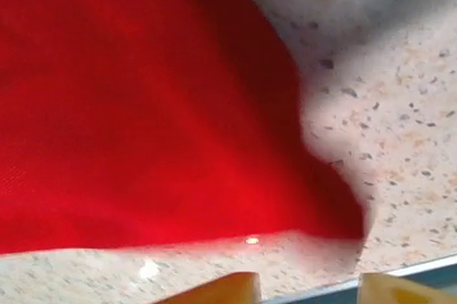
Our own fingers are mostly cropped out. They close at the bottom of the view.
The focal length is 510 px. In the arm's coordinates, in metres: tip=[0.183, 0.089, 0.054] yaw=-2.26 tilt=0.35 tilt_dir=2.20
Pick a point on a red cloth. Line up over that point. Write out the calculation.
Red cloth: at (95, 92)
Spot straight below the gripper: (324, 112)
Error right in the image ≈ -0.055 m
Error up in the image ≈ 0.007 m
Image right, in the arm's axes = (cos(yaw), sin(yaw)) = (cos(-2.26), sin(-2.26)) = (-0.636, -0.772)
Image up, in the arm's axes = (-sin(yaw), cos(yaw)) = (0.772, -0.636)
Move = error right × image right + error up × image up = -0.055 × (-0.636, -0.772) + 0.007 × (0.772, -0.636) = (0.040, 0.038) m
New position = tip + move = (0.183, 0.089) + (0.040, 0.038) = (0.223, 0.127) m
Distance to move = √(0.040² + 0.038²) = 0.055 m
Already lined up (within 0.02 m)? 0.055 ≥ 0.02, so no
